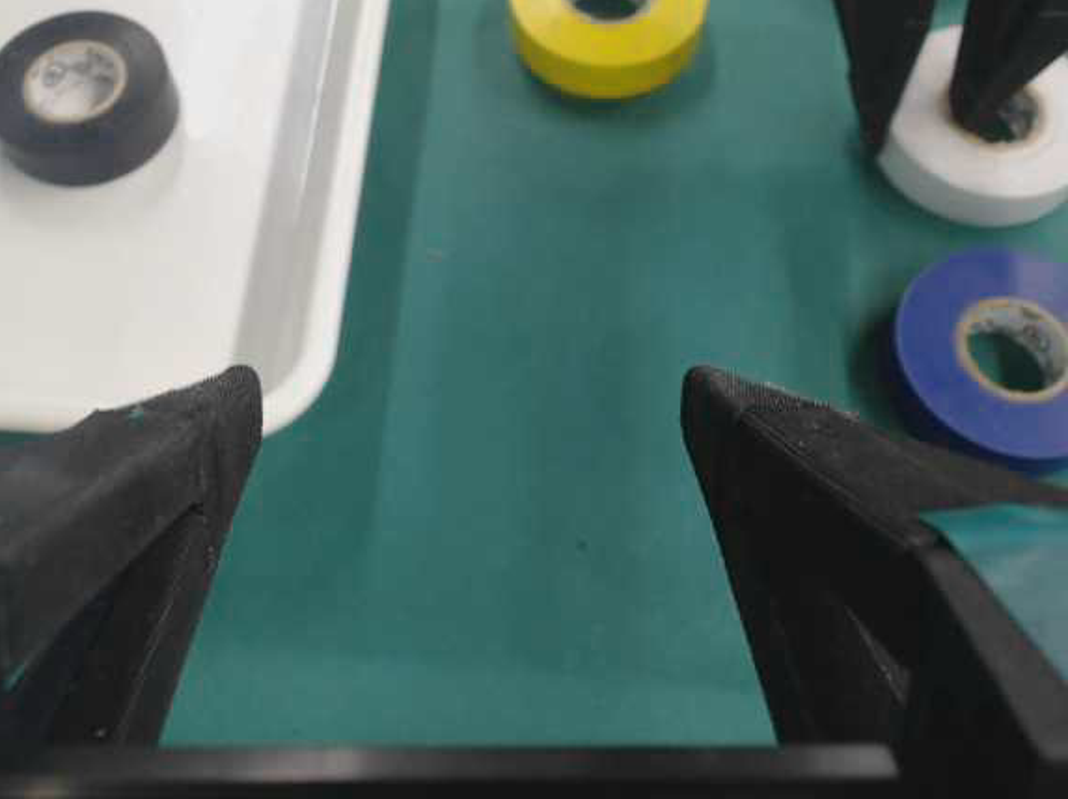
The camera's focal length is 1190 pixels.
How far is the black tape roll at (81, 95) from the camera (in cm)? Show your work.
Physical size ~ 6.4 cm
Edge pixels: (1, 138), (163, 58)
Size in the image = sqrt((163 - 1)**2 + (138 - 58)**2) = 181 px
Depth = focal length * physical size / size in the image = 1190 * 6.4 / 181 = 42.1 cm
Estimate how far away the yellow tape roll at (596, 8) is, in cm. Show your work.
Physical size ~ 7.3 cm
Edge pixels: (511, 8), (707, 8)
Size in the image = 707 - 511 = 196 px
Depth = focal length * physical size / size in the image = 1190 * 7.3 / 196 = 44.3 cm
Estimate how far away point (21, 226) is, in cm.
42.5
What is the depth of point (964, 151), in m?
0.410
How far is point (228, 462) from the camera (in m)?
0.151
